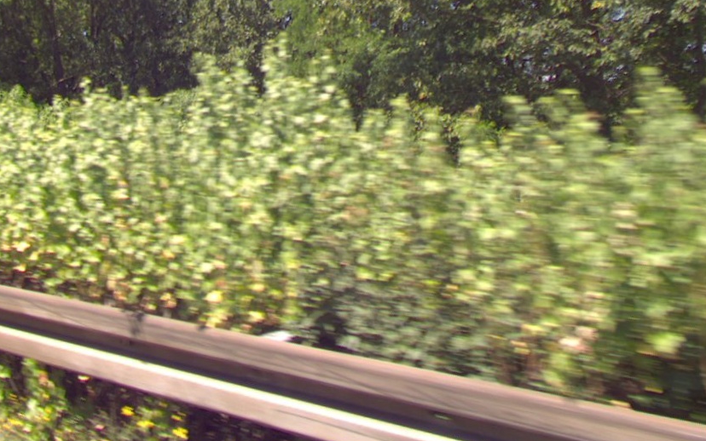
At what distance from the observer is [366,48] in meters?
34.0

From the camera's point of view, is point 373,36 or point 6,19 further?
point 6,19

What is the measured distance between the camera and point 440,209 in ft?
10.6

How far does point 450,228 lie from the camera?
3.26 m

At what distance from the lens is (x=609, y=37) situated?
26226 mm

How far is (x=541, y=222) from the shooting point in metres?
3.00

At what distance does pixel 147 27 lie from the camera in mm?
46423

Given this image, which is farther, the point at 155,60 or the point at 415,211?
the point at 155,60

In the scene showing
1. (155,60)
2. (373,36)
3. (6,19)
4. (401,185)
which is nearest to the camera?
(401,185)

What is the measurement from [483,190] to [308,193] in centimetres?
59

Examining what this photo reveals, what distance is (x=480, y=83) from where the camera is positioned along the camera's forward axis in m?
29.9

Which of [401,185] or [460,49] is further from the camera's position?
[460,49]

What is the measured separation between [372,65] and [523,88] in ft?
19.8

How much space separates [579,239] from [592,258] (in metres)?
0.12

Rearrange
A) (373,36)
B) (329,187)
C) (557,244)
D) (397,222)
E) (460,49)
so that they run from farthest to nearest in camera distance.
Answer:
(373,36) → (460,49) → (329,187) → (397,222) → (557,244)

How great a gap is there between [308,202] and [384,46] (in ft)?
106

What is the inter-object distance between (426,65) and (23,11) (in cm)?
4129

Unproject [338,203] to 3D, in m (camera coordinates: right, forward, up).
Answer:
(-0.06, 3.30, 0.06)

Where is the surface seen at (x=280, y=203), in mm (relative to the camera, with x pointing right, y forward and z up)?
(-298, 3480, 67)

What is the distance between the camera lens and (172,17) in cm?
4636

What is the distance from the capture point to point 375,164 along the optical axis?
3.49 meters

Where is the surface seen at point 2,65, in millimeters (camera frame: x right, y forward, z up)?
(-22661, 51817, 9564)

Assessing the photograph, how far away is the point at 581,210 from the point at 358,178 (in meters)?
0.90
